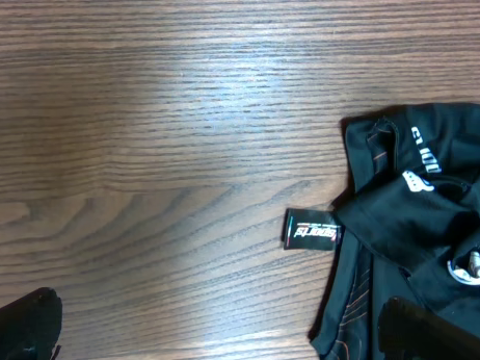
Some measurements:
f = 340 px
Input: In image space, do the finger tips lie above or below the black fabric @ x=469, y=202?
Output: In the picture, the finger tips are below the black fabric @ x=469, y=202.
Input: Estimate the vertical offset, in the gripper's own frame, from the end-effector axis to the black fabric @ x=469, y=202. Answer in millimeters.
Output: The TCP, moving up or down in the gripper's own frame to center on the black fabric @ x=469, y=202, needs to go 34 millimeters down.
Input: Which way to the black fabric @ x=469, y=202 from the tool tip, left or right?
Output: From what I can see, right.
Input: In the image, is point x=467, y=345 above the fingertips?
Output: No.
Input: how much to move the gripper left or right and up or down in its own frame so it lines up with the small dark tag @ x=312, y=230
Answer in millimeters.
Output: To center the small dark tag @ x=312, y=230 on the tool axis, the gripper moves 66 millimeters to the right and 63 millimeters down.
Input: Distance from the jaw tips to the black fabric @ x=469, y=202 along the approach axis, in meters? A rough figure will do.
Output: Roughly 0.13 meters.
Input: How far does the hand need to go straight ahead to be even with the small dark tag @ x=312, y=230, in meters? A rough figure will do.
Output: 0.14 meters along the approach axis.
